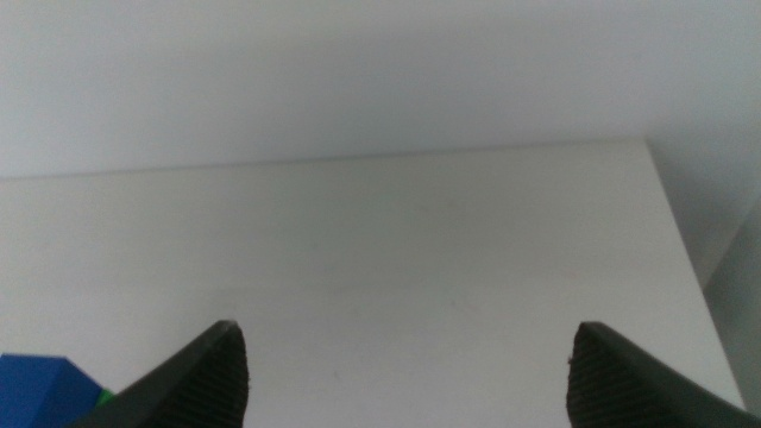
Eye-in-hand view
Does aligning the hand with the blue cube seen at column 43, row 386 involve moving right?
no
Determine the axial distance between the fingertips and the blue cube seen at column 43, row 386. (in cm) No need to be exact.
20 centimeters.
